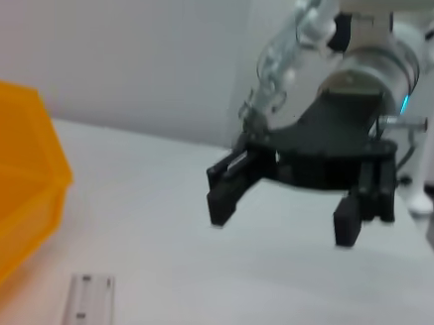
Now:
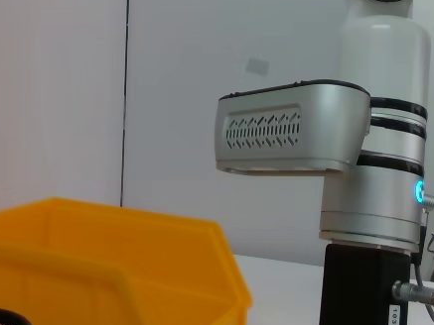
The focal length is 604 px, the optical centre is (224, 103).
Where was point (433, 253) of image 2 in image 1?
[243, 119]
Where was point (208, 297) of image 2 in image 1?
[18, 174]
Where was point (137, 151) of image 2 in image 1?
out of view
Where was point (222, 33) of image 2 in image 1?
out of view
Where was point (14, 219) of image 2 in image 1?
out of view
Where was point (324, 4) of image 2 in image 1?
out of view
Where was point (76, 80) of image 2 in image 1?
out of view
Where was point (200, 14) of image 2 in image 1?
out of view
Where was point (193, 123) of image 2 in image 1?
out of view
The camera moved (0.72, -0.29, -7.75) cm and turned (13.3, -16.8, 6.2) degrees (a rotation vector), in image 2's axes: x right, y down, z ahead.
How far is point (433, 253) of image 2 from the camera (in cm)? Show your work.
Same point in image 1: (243, 119)
Lens distortion: small
Corrected for the turn = (243, 119) rotated by (-13.3, 16.8, -6.2) degrees = (442, 256)
Disparity in x = 442 − 433 = 9 px, too small to triangulate
Estimated depth ≈ 195.1 cm
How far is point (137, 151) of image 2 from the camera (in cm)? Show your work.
Same point in image 1: out of view, so can't triangulate
Estimated depth ≈ 88.8 cm
